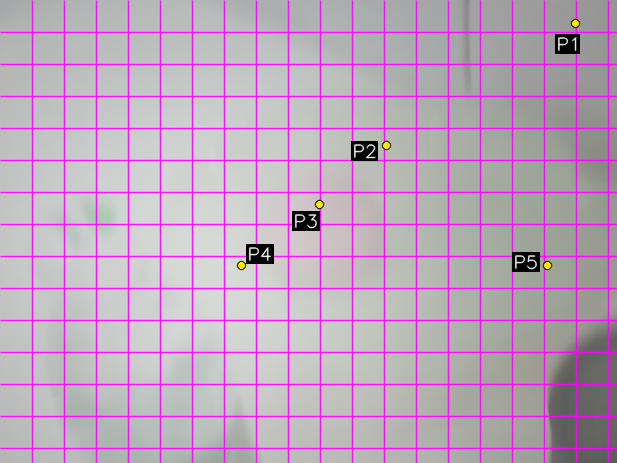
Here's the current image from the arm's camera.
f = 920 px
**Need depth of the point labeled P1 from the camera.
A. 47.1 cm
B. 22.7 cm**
A.

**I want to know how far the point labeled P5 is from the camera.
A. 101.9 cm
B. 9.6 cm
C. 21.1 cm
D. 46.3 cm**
D.

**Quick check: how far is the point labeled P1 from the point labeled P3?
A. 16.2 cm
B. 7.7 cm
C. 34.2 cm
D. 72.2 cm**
A.

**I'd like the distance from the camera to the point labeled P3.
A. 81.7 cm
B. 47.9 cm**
B.

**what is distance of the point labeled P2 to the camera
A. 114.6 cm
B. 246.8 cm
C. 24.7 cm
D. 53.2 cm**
D.

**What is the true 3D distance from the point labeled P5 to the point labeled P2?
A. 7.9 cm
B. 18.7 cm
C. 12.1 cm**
C.

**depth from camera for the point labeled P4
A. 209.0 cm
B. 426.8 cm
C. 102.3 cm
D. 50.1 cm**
D.

